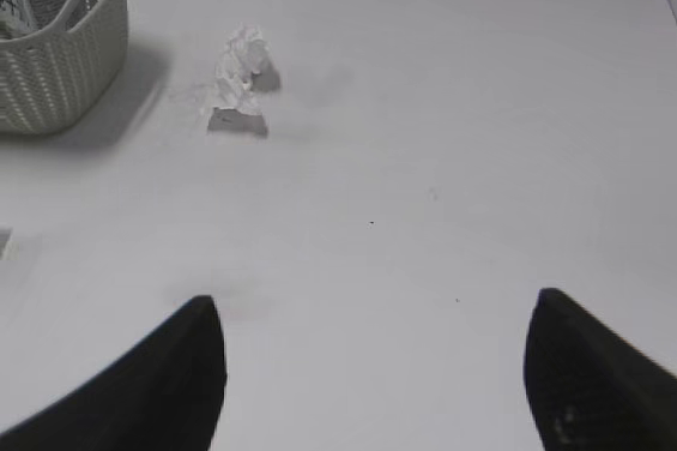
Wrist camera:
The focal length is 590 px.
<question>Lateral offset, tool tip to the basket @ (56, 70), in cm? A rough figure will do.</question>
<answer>20 cm left</answer>
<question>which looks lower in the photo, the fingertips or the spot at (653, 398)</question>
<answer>the spot at (653, 398)</answer>
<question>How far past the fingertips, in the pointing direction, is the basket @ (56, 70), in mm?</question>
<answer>290 mm</answer>
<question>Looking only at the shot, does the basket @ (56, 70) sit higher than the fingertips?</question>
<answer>yes</answer>
